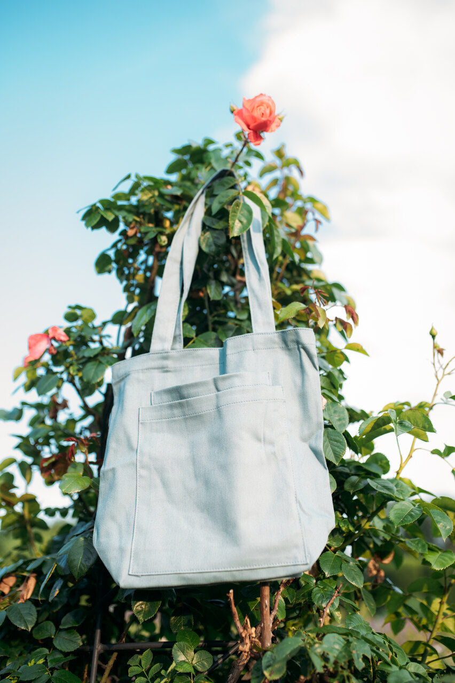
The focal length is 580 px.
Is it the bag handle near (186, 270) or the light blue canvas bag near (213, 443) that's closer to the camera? The light blue canvas bag
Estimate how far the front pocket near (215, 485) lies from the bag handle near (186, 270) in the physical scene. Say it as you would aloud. Thirty-nine centimetres
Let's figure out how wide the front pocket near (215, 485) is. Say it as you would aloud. Twenty-six centimetres
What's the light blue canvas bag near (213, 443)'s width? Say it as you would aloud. Thirty centimetres
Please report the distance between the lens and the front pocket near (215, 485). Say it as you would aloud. Seventy-eight centimetres
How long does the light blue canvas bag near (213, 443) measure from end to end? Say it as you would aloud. Fifty-nine centimetres
